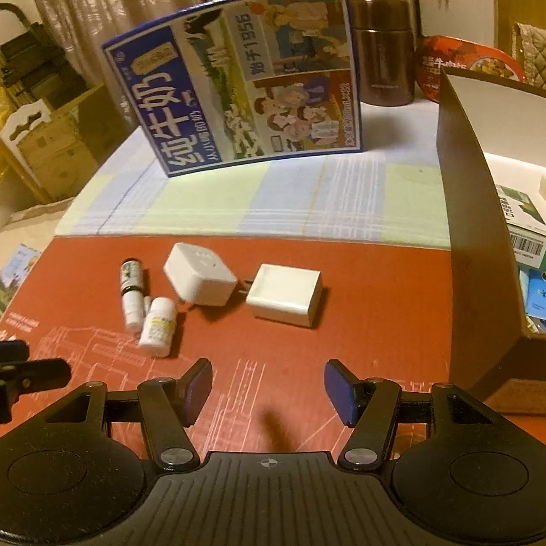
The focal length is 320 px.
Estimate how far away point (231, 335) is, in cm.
25.9
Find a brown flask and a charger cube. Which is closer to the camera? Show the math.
Brown flask: at (382, 54), depth ≈ 36.3 cm
Charger cube: at (284, 294), depth ≈ 24.0 cm
Depths: 24.0 < 36.3
Closer: charger cube
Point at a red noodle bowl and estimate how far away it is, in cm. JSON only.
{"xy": [462, 58], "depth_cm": 33.0}
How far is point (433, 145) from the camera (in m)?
0.348
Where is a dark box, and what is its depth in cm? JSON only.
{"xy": [475, 252], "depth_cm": 17.0}
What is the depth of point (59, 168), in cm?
100.3
